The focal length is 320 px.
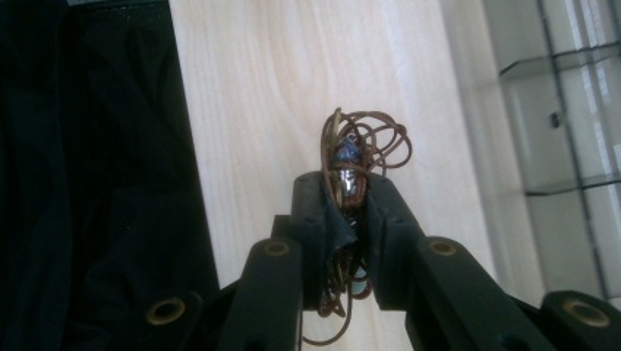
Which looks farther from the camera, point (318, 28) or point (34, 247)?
point (34, 247)

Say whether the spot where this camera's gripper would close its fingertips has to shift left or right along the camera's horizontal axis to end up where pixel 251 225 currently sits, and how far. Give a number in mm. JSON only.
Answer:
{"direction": "left", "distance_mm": 39}

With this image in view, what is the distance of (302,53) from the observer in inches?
6.58

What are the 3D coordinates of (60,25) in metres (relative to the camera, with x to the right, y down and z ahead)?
(-0.214, -0.129, 0.271)

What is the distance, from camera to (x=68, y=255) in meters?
0.222

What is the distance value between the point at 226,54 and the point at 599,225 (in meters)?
0.210

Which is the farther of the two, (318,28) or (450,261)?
(318,28)

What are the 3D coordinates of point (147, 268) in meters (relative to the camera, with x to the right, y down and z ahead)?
(-0.117, 0.067, 0.227)

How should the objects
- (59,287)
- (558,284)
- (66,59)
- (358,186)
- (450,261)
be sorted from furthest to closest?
(66,59) > (59,287) > (558,284) > (358,186) > (450,261)

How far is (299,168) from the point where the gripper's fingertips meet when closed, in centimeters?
5.5

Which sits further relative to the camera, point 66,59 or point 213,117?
point 66,59

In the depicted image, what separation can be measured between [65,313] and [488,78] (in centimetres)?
30.6

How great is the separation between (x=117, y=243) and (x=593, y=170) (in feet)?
0.963

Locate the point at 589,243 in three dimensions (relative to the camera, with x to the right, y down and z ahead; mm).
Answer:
(140, 34, 159)

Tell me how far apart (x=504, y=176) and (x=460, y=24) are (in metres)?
0.082

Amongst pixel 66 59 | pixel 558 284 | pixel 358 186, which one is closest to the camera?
pixel 358 186

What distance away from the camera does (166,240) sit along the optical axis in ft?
0.759

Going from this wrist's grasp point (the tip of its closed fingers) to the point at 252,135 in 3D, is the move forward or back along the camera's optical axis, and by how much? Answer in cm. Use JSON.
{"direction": "forward", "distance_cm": 5.4}

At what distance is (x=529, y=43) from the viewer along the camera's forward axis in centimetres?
16.2

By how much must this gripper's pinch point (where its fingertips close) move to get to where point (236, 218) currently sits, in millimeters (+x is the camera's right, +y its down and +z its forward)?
(-47, 16, 52)

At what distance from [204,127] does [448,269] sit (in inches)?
5.55

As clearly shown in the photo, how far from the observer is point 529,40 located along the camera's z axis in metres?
0.162

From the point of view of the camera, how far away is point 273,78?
167mm

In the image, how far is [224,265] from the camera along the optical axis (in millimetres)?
164

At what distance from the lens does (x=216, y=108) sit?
16.7 cm

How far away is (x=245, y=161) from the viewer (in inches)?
6.53

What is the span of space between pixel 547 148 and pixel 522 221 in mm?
40
